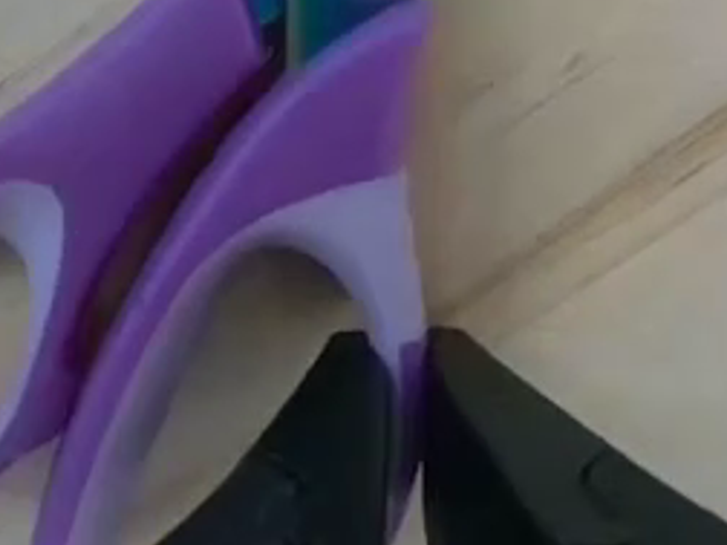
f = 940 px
Operator: Distance of the purple scissors seen at column 139, row 240 from the lens, in centimetres? Digits only.
Robot: 9.1
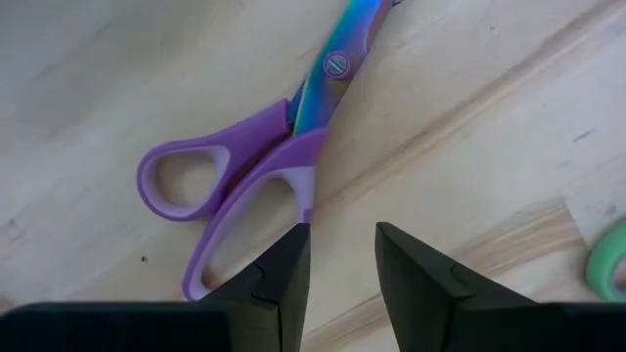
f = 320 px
Operator: Distance of the spot at column 54, row 177 from the lens, in centimetres? Digits only.
Robot: 13.8
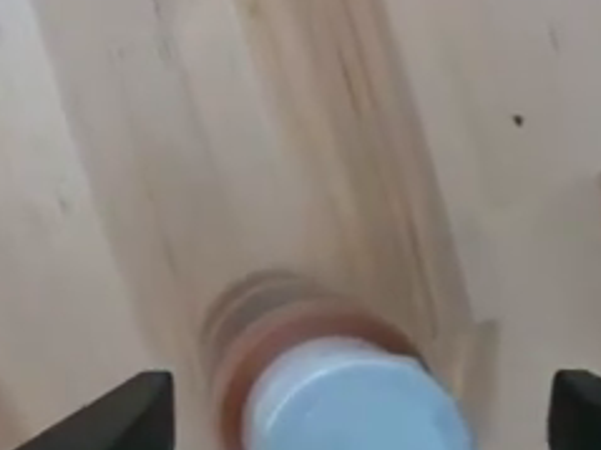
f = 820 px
Operator: Distance of the spot at column 541, row 16 from the lens, in centimetres? Digits only.
Robot: 20.1
